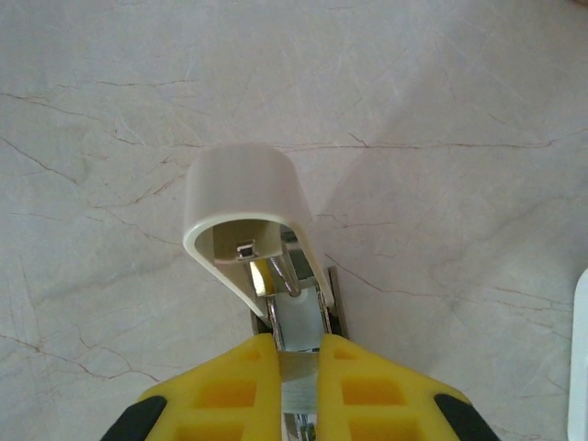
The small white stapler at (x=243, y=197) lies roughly 2.1 in from the fingertips.
